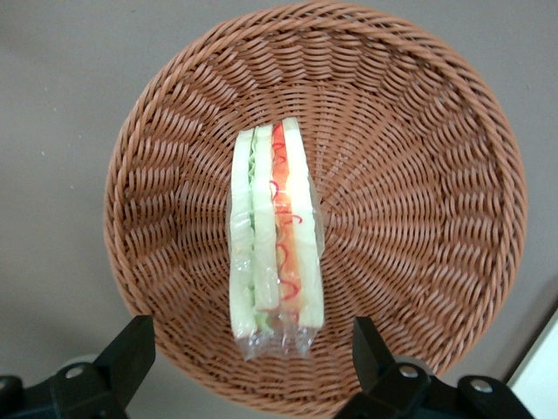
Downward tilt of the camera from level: 82°
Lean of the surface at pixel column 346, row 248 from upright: 87°
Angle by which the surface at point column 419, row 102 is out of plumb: 28°
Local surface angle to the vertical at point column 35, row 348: 90°
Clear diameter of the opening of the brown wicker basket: 27.0 cm
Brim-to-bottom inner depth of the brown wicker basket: 4.6 cm
